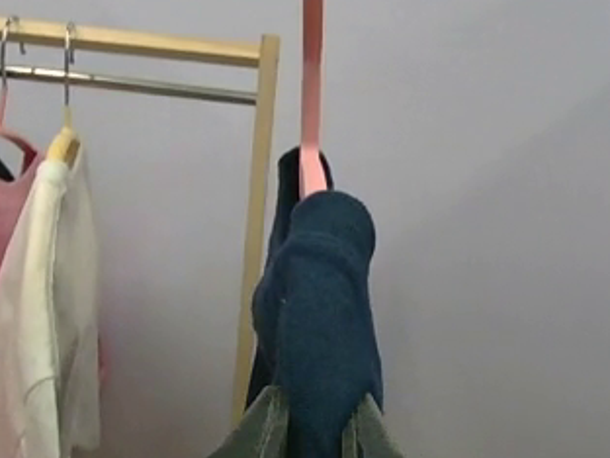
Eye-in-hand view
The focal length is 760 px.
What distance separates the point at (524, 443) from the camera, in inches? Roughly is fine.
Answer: It's about 29 inches away.
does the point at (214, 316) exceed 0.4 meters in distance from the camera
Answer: yes
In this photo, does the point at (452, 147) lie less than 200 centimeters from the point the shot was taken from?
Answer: yes
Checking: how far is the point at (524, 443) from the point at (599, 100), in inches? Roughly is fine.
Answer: About 13 inches, straight-line.
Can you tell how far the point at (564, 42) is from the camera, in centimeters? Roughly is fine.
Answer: 68 centimeters from the camera.
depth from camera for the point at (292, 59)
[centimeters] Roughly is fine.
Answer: Approximately 77 centimeters.
